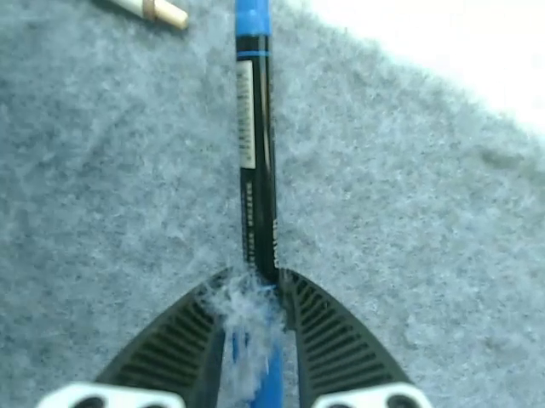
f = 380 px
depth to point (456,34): 5.6 inches
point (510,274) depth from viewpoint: 6.3 inches
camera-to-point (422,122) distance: 5.8 inches
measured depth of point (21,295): 5.9 inches
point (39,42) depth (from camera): 5.3 inches
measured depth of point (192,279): 6.1 inches
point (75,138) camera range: 5.6 inches
